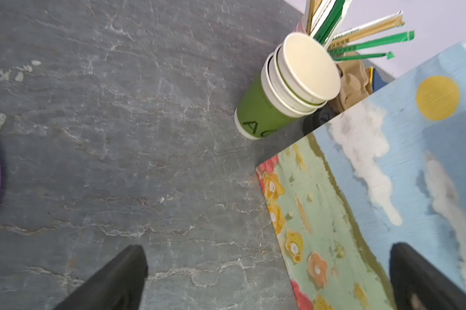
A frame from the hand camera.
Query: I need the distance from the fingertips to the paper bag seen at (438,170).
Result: 15.8 centimeters.
